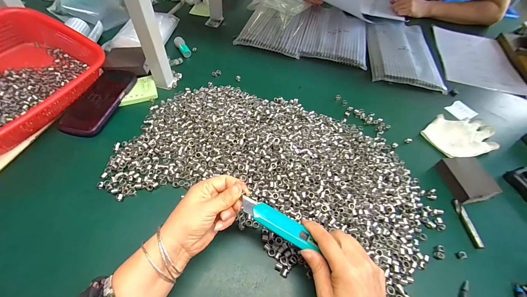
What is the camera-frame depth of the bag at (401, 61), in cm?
67.9
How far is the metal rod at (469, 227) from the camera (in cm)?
37.7
